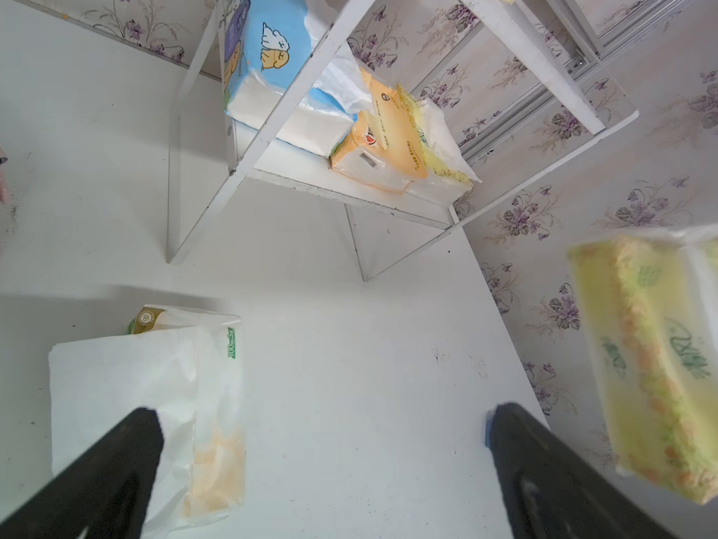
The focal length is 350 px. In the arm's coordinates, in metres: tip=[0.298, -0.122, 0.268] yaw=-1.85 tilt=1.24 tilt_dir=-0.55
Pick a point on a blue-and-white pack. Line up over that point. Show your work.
Blue-and-white pack: pixel (279, 22)
Spot straight below the gripper: (115, 484)
Error right in the image: about -0.023 m, ignoring height (the point only appears right of the landing spot because of the viewpoint)
Error up in the image: about 0.262 m
Image right, in the arm's axes = (cos(yaw), sin(yaw)) = (cos(-1.85), sin(-1.85)) = (-0.276, -0.961)
Image up, in the arm's axes = (-sin(yaw), cos(yaw)) = (0.961, -0.276)
Move = error right * image right + error up * image up = -0.023 * (-0.276, -0.961) + 0.262 * (0.961, -0.276) = (0.258, -0.050) m
Target = tip + move = (0.298, -0.122) + (0.258, -0.050) = (0.556, -0.172) m
Length of the move = sqrt(0.258^2 + (-0.050)^2) = 0.263 m
Lined up before the move (within 0.02 m)? 0.263 >= 0.02, so no
